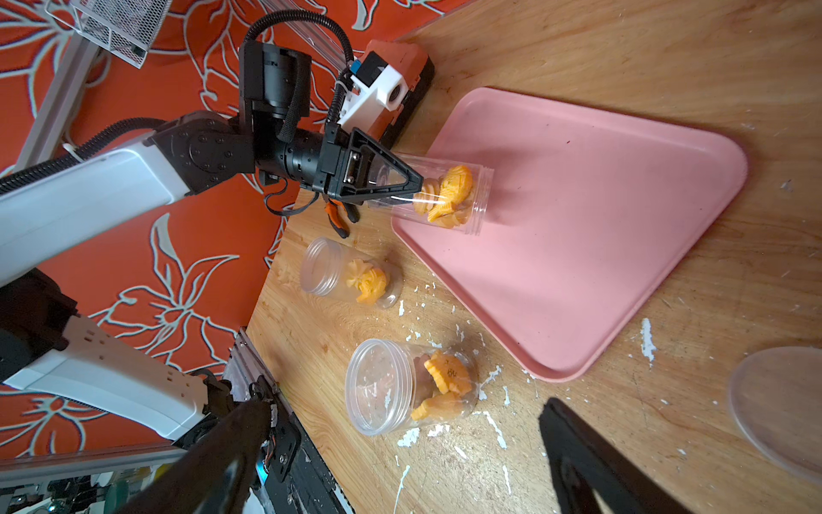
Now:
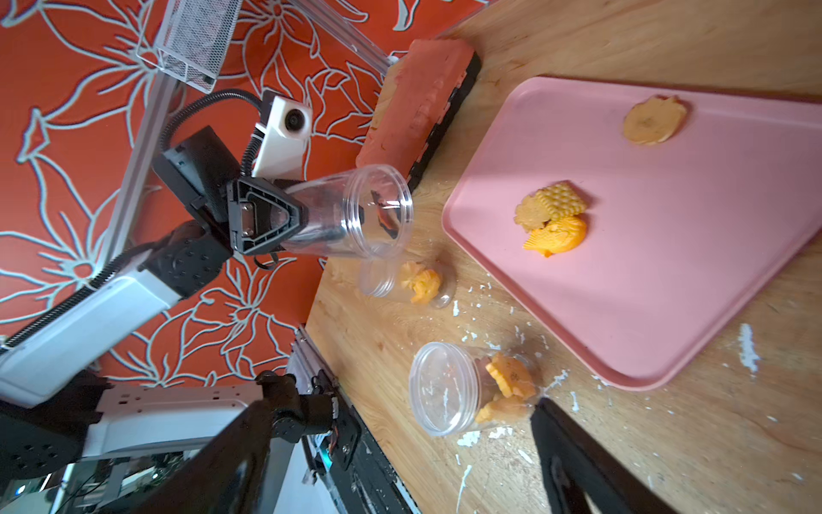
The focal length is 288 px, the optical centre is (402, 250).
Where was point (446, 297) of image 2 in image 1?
[392, 297]
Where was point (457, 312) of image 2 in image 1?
[402, 312]
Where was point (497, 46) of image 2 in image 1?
[449, 55]
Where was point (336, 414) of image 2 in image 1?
[275, 423]
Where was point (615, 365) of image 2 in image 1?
[542, 359]
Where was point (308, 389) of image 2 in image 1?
[246, 397]
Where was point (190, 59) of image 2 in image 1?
[117, 25]
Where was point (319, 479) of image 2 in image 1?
[252, 495]
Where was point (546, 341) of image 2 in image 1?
[483, 338]
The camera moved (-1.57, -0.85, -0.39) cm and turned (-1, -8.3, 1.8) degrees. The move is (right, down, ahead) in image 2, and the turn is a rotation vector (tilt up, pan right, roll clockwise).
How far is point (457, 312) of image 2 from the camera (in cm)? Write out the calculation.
In image 1: (402, 312)
Lens distortion: small
Corrected for the turn = (402, 312) rotated by (1, 8.3, -1.8) degrees = (446, 307)
Parallax in x = 446 − 457 = -11 px
Pixels from centre = 446 − 402 = 44 px
Depth = (focal length × move right − pixels from centre × move ahead) / parallax = (288 × (-1.57) − 44 × (-0.39)) / (-11) = (-452.16 − (-17.16)) / (-11) = -435 / (-11) = 39.5 cm
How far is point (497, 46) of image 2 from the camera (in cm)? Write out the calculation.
In image 1: (449, 55)
Lens distortion: small, but non-square pixels can throw off triangulation
Depth ≈ 45.9 cm
